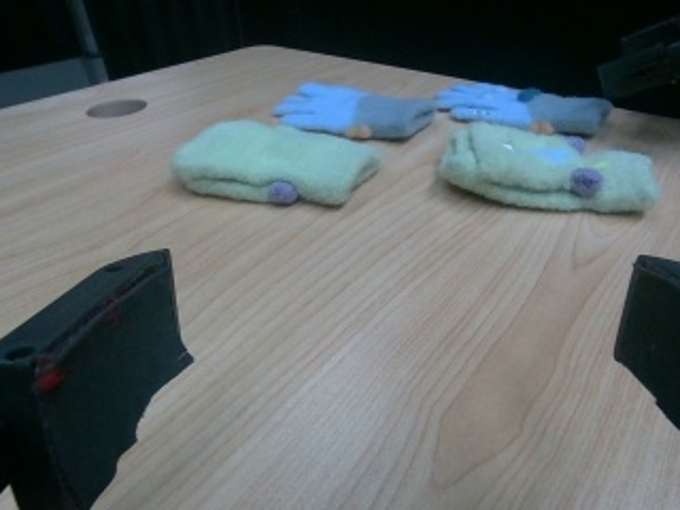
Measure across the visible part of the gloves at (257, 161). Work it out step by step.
Real size ≈ 11.4 cm
Edge pixels: (178, 150), (371, 178)
Apparent size = sqrt((371 - 178)^2 + (178 - 150)^2) = 195 px
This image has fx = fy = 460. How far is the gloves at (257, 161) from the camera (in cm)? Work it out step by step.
Depth = focal length * real size / apparent size = 460 * 11.4 / 195 = 26.9 cm
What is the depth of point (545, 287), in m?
0.199
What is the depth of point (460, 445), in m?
0.140
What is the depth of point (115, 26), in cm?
139.6
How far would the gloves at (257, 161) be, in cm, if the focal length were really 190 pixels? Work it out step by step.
Depth = focal length * real size / apparent size = 190 * 11.4 / 195 = 11.1 cm
